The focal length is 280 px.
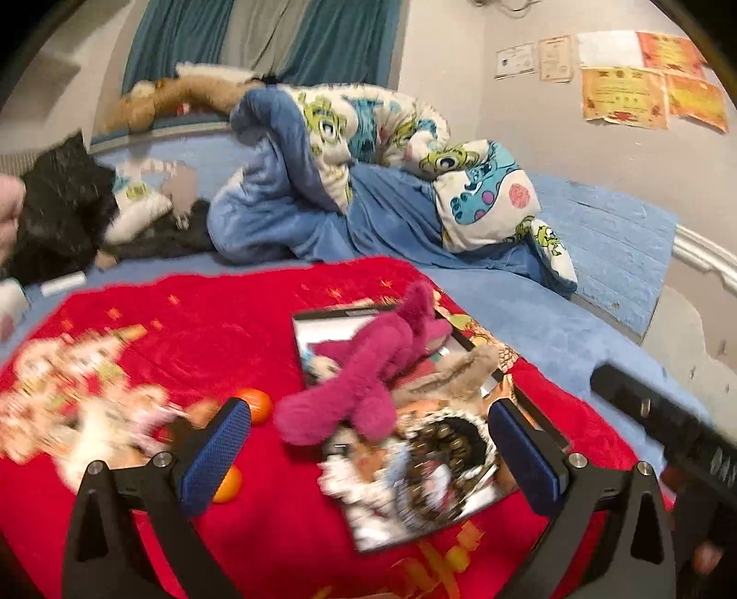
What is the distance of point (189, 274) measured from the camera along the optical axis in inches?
20.51

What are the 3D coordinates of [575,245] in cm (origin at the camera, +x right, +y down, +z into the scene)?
(72.3, -24.7, 77.3)

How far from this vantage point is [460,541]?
0.155 metres

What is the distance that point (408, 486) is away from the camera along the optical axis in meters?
0.160

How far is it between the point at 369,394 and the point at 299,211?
26.42 inches

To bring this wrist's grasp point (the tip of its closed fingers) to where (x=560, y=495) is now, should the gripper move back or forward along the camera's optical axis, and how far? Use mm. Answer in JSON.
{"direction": "back", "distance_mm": 79}

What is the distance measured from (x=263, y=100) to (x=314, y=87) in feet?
0.759

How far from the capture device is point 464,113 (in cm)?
109.2

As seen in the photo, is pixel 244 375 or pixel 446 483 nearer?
pixel 446 483

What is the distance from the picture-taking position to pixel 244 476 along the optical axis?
7.76 inches

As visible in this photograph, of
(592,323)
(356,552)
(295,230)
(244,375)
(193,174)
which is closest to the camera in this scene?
(356,552)

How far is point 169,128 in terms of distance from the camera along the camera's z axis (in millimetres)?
744

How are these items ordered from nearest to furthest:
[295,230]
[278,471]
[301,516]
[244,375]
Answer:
[301,516], [278,471], [244,375], [295,230]

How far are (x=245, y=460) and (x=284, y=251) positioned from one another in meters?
0.624

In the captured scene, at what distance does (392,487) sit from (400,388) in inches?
5.38

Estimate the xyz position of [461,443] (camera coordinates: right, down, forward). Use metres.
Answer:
(0.072, 0.098, 0.195)

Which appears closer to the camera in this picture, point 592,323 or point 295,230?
point 592,323

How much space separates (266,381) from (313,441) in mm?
152

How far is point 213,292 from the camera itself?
0.496 meters

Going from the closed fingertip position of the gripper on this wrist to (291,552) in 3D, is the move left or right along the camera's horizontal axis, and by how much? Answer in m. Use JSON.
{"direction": "left", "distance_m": 0.055}

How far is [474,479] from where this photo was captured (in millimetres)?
185

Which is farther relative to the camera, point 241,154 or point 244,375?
point 241,154

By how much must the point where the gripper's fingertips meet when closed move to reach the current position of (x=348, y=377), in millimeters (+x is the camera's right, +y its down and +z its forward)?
(-16, 12, 82)

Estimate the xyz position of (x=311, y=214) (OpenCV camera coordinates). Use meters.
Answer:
(-0.165, -0.291, 0.756)

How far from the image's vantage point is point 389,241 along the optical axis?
30.98 inches

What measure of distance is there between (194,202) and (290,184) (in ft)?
1.922

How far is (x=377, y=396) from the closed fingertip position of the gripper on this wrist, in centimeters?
8.7
